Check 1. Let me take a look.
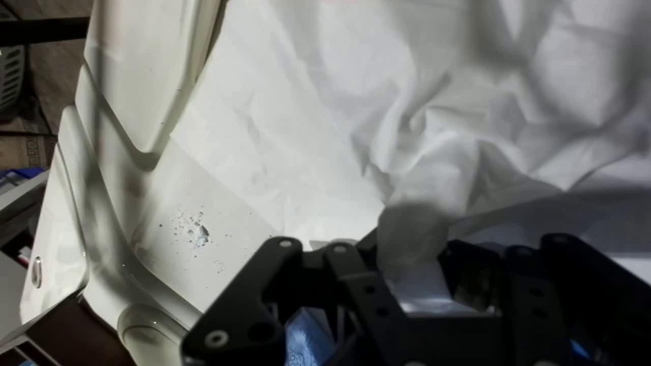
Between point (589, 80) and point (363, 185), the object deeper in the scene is point (363, 185).
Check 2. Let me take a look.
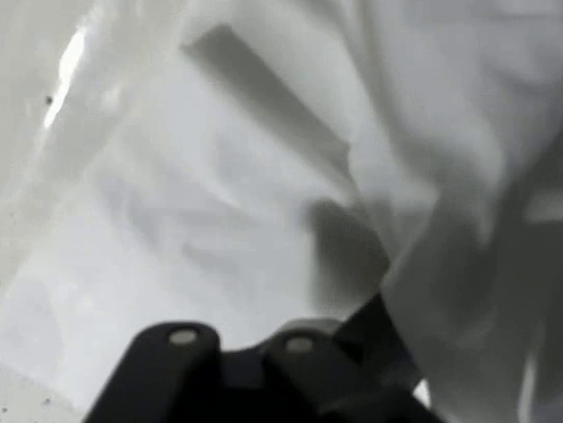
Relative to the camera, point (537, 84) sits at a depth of 12.8 cm.
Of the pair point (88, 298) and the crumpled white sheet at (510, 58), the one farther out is point (88, 298).
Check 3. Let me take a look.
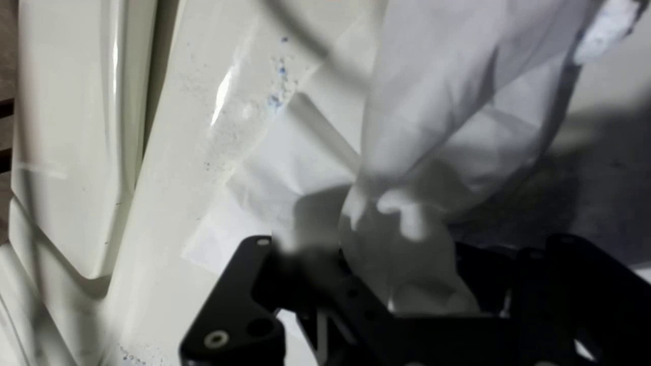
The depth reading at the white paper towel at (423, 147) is 10.9 cm.
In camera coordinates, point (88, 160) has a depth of 19.7 cm.
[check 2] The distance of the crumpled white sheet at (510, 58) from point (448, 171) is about 2.3 cm.
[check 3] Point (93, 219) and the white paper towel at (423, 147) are 19.3 cm apart.
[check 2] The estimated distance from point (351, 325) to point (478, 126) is 4.2 cm.
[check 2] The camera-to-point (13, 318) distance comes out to 18.4 cm.
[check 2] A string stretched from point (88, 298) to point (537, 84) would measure 10.8 cm.
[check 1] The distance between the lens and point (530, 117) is 12.7 cm.
